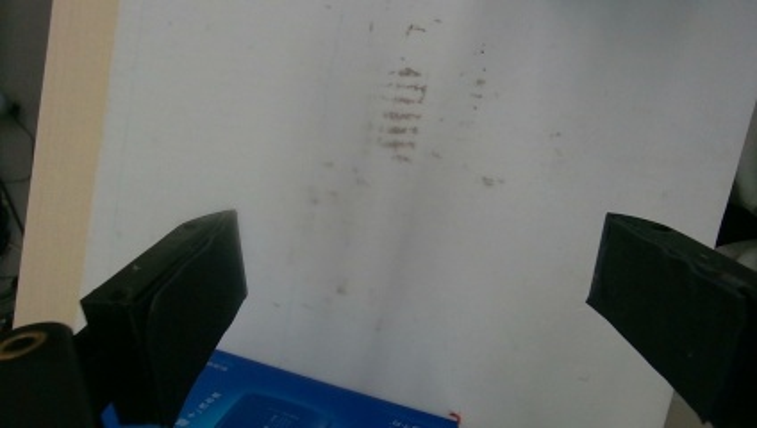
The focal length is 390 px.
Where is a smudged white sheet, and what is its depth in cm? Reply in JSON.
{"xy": [429, 179], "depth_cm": 29.9}
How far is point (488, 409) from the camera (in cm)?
29.9
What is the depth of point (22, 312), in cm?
38.6
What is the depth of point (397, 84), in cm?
30.0
